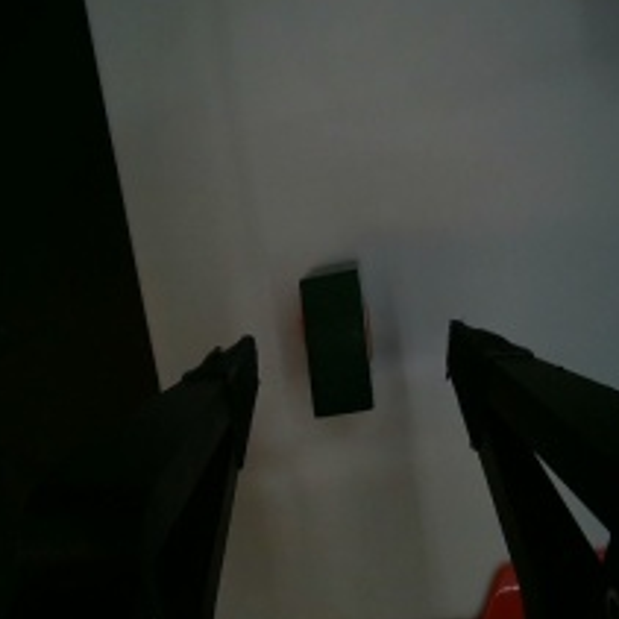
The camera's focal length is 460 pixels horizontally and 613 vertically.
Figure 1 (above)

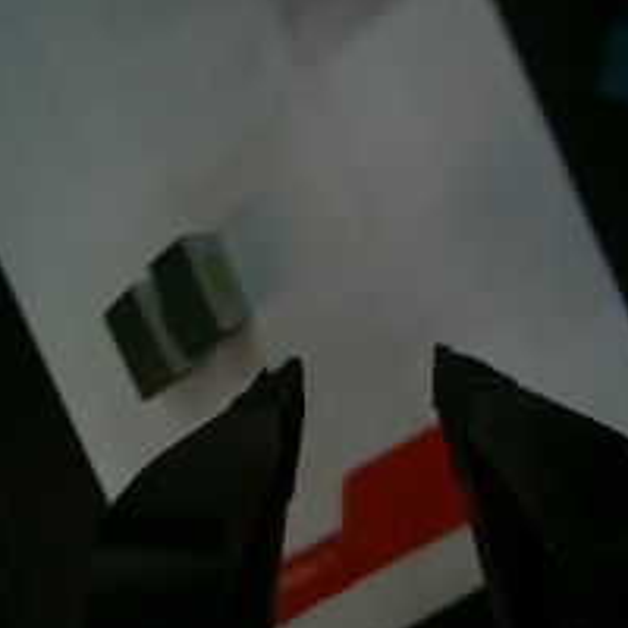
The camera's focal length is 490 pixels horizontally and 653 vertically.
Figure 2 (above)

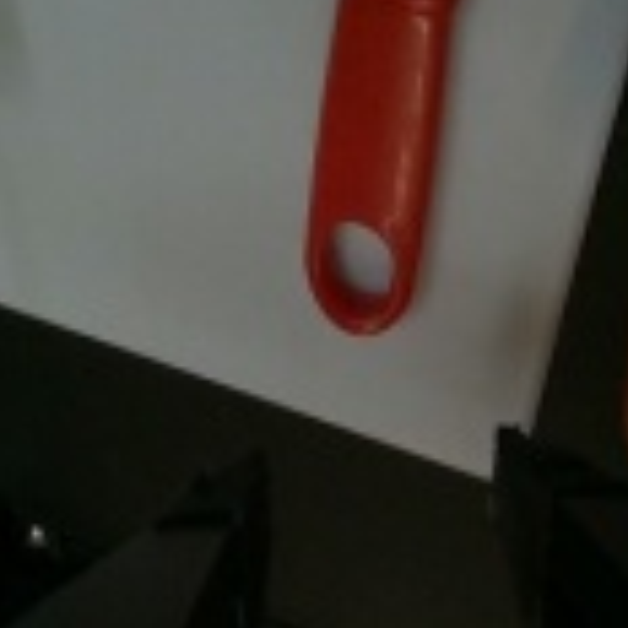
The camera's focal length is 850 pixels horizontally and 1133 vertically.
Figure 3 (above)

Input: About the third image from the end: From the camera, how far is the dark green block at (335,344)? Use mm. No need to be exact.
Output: 166
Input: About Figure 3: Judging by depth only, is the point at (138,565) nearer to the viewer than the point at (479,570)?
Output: Yes
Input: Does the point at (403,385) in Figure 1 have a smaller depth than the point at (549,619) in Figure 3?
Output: No
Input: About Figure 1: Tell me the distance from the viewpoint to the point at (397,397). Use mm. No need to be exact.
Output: 185
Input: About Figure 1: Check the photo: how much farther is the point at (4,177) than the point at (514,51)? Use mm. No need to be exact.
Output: 31
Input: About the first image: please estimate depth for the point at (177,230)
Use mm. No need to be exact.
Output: 187
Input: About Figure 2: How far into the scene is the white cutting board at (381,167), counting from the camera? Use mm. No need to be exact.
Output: 223
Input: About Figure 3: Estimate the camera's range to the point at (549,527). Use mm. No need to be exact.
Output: 114
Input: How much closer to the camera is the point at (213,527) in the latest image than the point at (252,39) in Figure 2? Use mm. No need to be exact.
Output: 119
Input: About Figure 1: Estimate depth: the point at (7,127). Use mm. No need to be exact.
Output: 190
